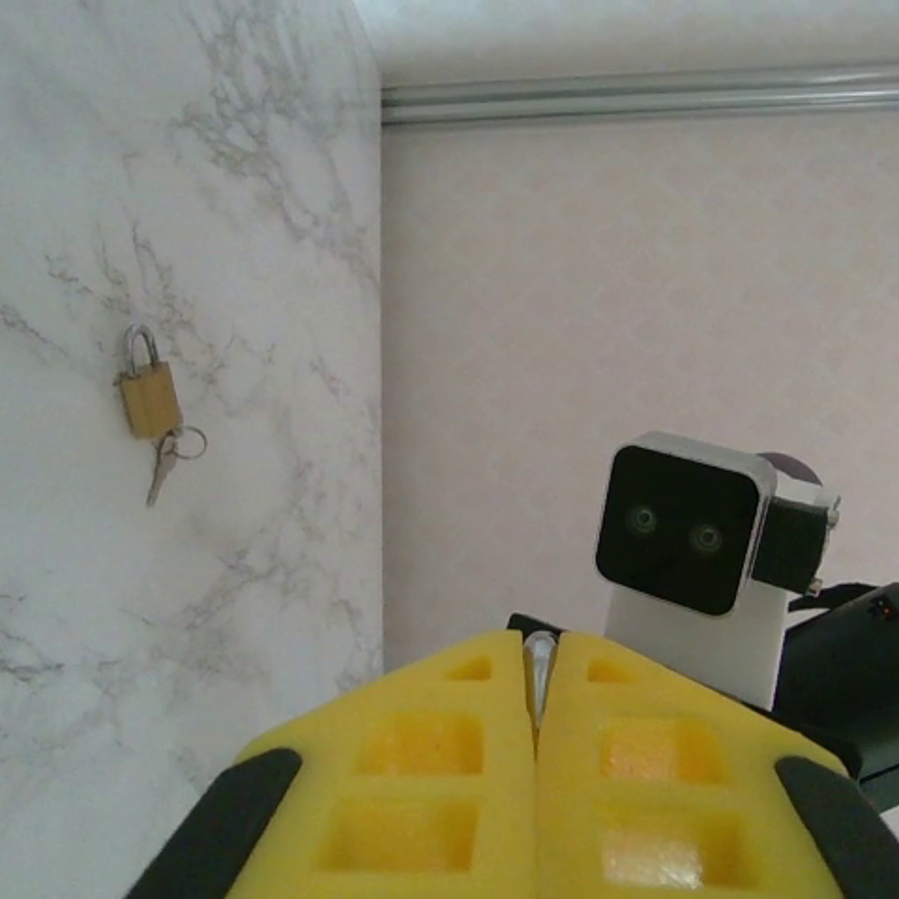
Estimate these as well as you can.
how long is the thing, the brass padlock -> about 0.044 m
Any idea how wide the brass padlock is? -> about 0.021 m
For the log: distance between the brass padlock at pixel x=150, y=401 and the key at pixel x=167, y=450? -> about 0.032 m
